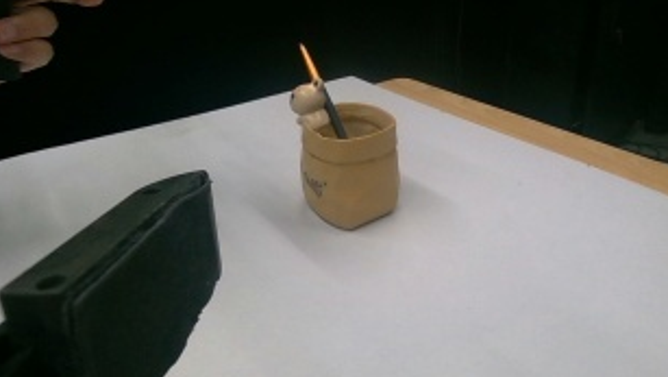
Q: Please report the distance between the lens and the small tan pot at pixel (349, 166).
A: Depth: 0.342 m.
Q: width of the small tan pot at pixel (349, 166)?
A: It measures about 0.074 m.
